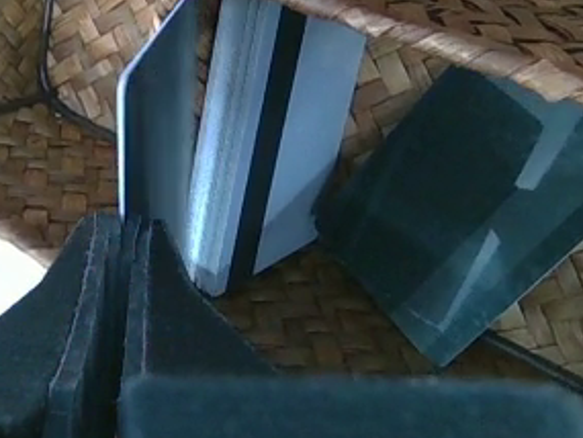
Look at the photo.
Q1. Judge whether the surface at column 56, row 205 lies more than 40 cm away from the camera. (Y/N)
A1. N

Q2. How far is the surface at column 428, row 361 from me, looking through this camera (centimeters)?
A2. I'd estimate 23.1 cm.

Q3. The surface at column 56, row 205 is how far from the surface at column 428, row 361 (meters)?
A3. roughly 0.122 m

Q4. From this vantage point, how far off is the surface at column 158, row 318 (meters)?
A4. The camera is 0.094 m from the surface at column 158, row 318.

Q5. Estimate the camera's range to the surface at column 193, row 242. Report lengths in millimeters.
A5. About 216 mm.

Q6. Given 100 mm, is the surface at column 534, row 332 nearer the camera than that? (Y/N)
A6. N

